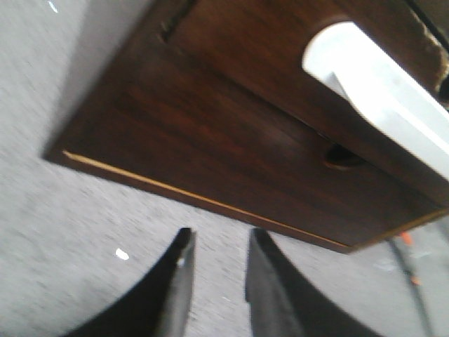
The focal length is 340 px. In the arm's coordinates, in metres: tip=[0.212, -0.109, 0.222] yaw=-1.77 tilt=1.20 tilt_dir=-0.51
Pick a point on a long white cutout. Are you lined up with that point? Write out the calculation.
Long white cutout: at (372, 92)
Spot straight below the gripper: (81, 327)
Gap right in the picture ≈ 0.052 m
Gap up in the picture ≈ 0.085 m
Picture right, in the arm's axes = (cos(yaw), sin(yaw)) = (cos(-1.77), sin(-1.77)) = (-0.198, -0.980)
Picture up, in the arm's axes = (-sin(yaw), cos(yaw)) = (0.980, -0.198)
Move = gap right * picture right + gap up * picture up = 0.052 * (-0.198, -0.980) + 0.085 * (0.980, -0.198) = (0.073, -0.068) m
Target = tip + move = (0.212, -0.109) + (0.073, -0.068) = (0.285, -0.177) m
Length of the move = sqrt(0.073^2 + (-0.068)^2) = 0.100 m
Lined up (within 0.02 m)? 0.100 >= 0.02, so no
